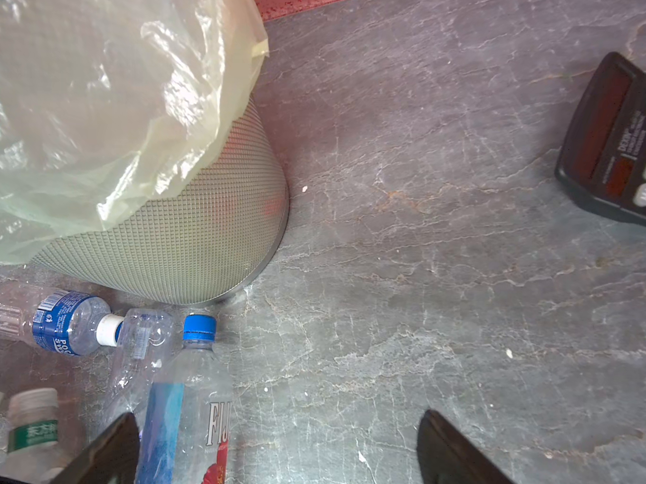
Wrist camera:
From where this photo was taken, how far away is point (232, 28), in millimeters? 117 mm from the camera.
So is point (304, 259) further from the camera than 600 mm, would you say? no
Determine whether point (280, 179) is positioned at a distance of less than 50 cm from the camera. yes
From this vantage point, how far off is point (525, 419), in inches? Looks like 10.1 in.
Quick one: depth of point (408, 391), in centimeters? Depth: 27.4 cm.
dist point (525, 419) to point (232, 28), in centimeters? They're about 30.0 cm apart.
